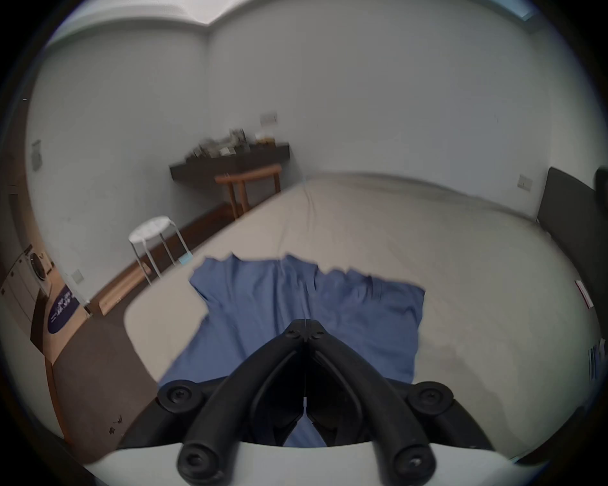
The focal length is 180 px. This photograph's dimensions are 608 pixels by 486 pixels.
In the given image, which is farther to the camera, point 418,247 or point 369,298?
point 418,247

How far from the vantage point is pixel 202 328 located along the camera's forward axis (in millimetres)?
305

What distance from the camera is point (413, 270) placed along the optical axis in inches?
16.19

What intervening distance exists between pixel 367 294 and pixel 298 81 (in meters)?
1.546

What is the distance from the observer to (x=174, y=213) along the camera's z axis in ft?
4.877

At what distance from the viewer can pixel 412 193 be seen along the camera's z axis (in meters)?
0.900

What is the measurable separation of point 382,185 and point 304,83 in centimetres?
99.7

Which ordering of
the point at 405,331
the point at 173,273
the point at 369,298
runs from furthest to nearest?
1. the point at 173,273
2. the point at 369,298
3. the point at 405,331

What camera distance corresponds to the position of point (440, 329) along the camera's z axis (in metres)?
0.264

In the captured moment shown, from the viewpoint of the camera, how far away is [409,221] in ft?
2.077

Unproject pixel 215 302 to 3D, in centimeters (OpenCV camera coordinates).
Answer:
(-19.0, 12.9, 35.1)

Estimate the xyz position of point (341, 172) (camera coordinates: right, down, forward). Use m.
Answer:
(0.288, -0.546, 1.327)

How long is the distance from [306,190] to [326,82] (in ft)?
2.946

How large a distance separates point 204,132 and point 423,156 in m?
2.028

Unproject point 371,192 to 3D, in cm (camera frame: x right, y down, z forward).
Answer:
(36.4, -27.2, 91.8)

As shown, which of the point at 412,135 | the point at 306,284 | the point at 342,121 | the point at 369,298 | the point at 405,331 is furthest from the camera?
the point at 342,121

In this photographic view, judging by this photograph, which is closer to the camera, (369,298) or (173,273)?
(369,298)

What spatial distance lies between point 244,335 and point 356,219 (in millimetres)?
539

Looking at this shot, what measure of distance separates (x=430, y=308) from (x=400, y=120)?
1.229 metres

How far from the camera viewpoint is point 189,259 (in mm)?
509

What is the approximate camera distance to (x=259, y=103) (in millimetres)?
1270

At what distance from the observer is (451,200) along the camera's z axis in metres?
0.835
